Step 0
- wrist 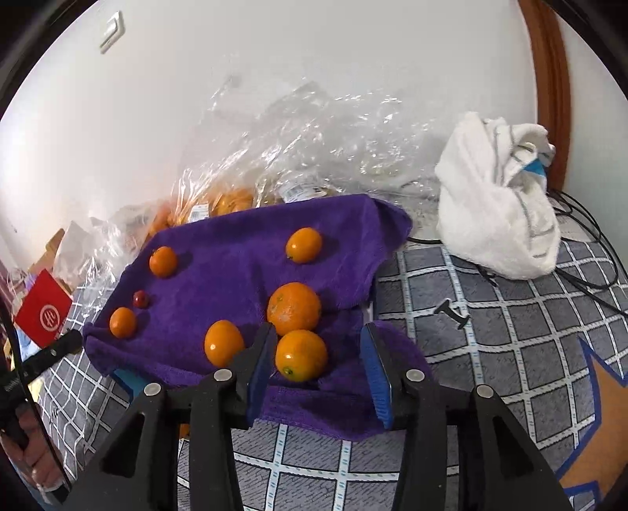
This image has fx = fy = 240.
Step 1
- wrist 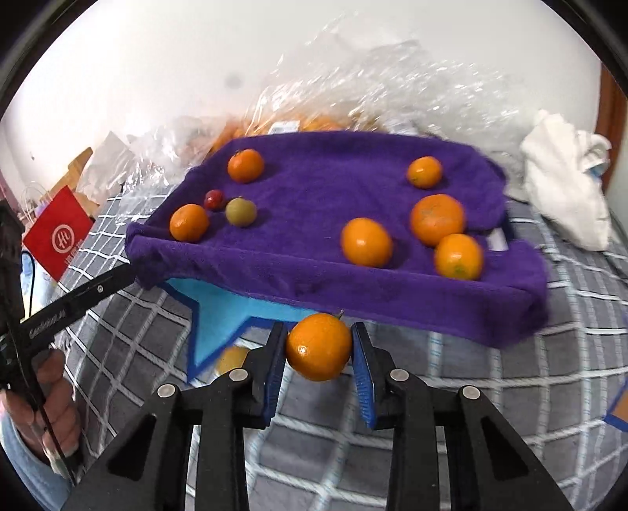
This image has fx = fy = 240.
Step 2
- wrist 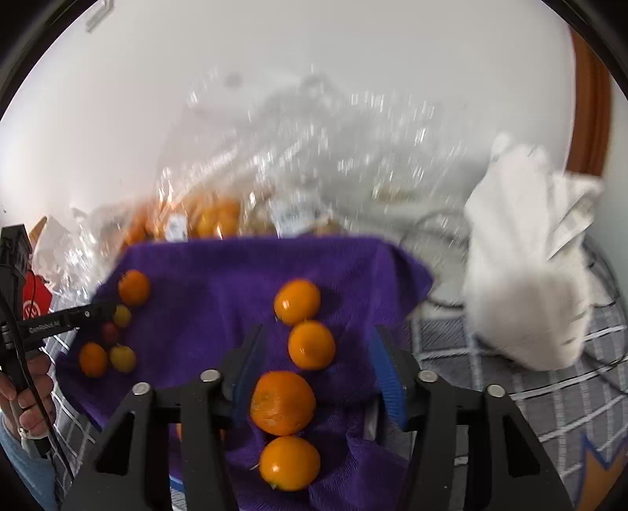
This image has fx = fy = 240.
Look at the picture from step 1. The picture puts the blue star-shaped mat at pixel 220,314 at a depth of 164 millimetres.
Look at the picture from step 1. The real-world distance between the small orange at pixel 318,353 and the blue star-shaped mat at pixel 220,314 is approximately 98 millimetres.
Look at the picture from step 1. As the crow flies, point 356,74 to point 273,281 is 350 millimetres.
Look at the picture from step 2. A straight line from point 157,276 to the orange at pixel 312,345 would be 220 millimetres long.
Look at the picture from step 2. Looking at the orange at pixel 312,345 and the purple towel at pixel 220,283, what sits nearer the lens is the orange.
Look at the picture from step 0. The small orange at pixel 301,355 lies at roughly 138 millimetres from the camera.
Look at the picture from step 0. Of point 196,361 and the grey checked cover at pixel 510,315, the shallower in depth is the grey checked cover at pixel 510,315.
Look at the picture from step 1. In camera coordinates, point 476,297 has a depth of 109 millimetres.
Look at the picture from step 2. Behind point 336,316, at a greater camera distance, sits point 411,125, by 30 millimetres.
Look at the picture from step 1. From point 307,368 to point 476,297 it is 94 millimetres.
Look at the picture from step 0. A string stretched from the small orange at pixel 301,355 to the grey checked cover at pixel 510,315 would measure 161 millimetres.
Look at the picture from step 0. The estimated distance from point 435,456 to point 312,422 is 96 millimetres.
